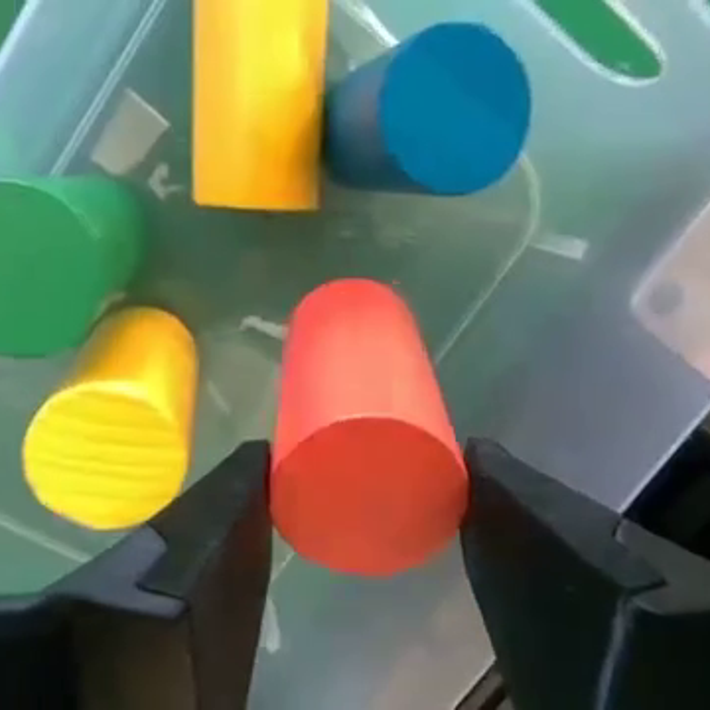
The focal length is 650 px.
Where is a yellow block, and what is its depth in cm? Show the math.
Pixel: (107, 446)
Endpoints: (67, 382), (188, 465)
Apparent size = √((188 − 67)² + (465 − 382)²) = 147 px
Actual size ≈ 2.8 cm
Depth = focal length × actual size / apparent size = 650 × 2.8 / 147 = 12.4 cm
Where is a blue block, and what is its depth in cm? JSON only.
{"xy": [426, 111], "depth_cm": 11.9}
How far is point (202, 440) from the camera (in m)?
0.194
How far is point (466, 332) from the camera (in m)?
0.198
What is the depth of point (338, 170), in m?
0.159
